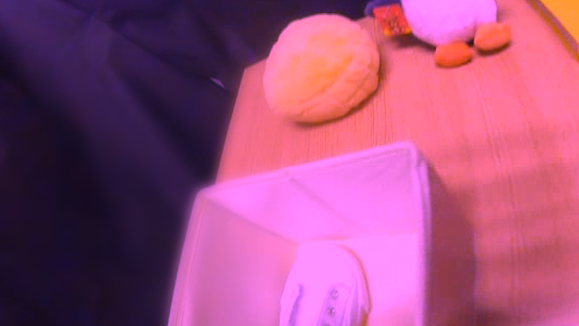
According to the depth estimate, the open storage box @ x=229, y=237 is 11.5 inches from the camera.
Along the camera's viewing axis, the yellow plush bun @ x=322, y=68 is 16.0 inches out.
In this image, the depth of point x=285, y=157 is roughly 20.6 inches.
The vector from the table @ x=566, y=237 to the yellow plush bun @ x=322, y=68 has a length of 12.9 inches.
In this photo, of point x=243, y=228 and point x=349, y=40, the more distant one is point x=349, y=40.
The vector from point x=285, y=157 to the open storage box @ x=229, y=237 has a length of 9.8 inches.
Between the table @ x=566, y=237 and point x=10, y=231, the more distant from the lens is point x=10, y=231.
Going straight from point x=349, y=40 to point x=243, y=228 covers 11.0 inches.
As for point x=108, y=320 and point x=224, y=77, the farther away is point x=224, y=77.
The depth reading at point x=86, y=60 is 29.8 inches.
